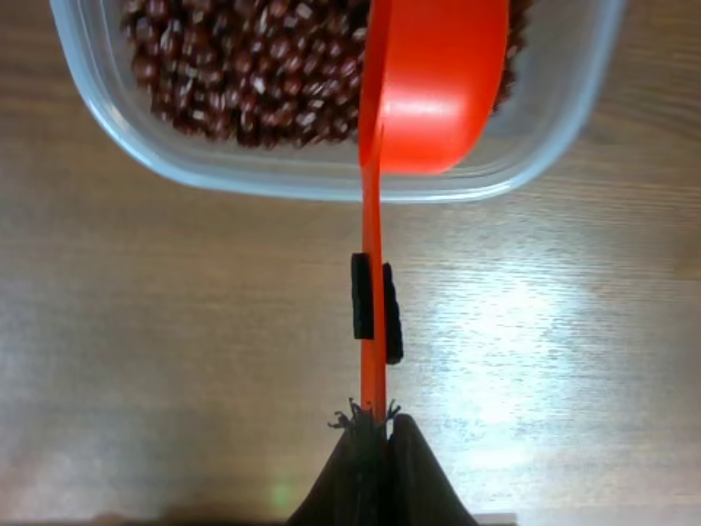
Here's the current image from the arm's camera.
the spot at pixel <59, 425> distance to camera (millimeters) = 317
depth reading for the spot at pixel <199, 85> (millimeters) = 158
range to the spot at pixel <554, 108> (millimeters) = 152
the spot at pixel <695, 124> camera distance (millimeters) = 219
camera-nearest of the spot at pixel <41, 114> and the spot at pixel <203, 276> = spot at pixel <41, 114>
